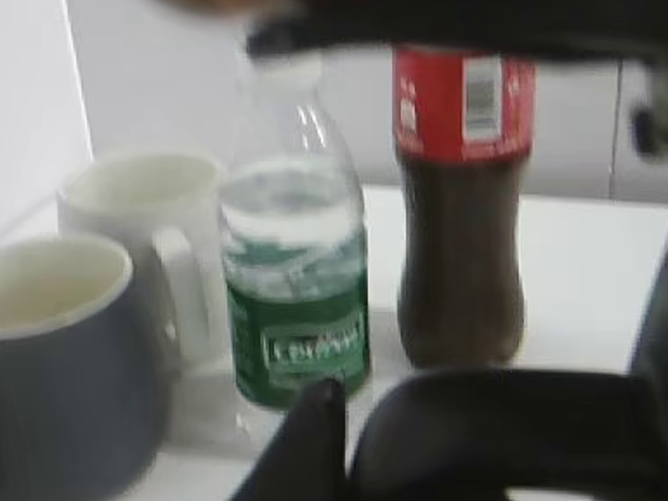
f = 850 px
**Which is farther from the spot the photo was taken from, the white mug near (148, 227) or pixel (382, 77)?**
Pixel (382, 77)

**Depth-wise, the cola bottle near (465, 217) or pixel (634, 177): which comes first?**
The cola bottle near (465, 217)

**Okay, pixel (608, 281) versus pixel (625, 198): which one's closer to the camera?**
Pixel (608, 281)

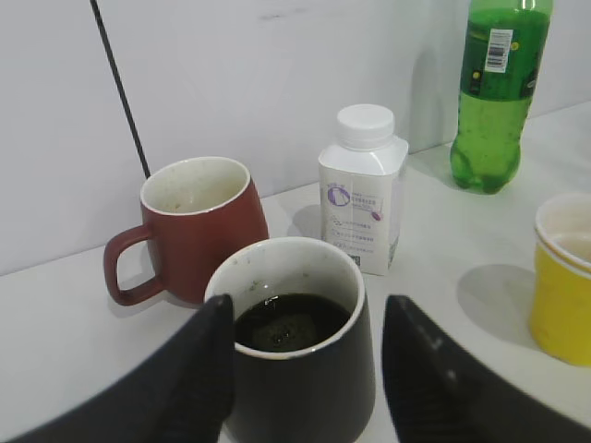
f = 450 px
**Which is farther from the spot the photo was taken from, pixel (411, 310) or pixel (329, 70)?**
Pixel (329, 70)

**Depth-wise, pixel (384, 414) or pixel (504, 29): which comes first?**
Pixel (384, 414)

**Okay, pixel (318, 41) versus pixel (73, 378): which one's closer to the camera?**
Pixel (73, 378)

